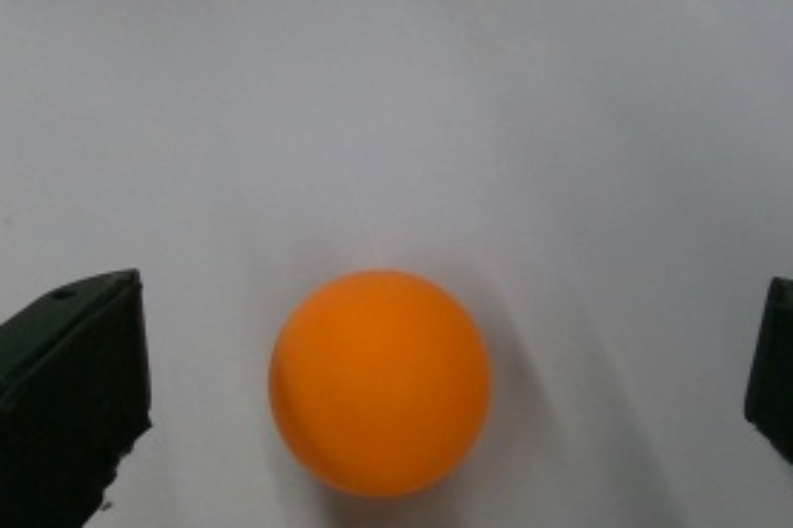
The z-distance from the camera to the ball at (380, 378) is 99 millimeters.
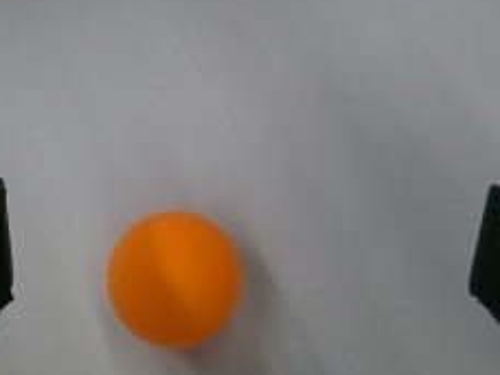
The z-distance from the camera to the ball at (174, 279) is 127 millimeters.
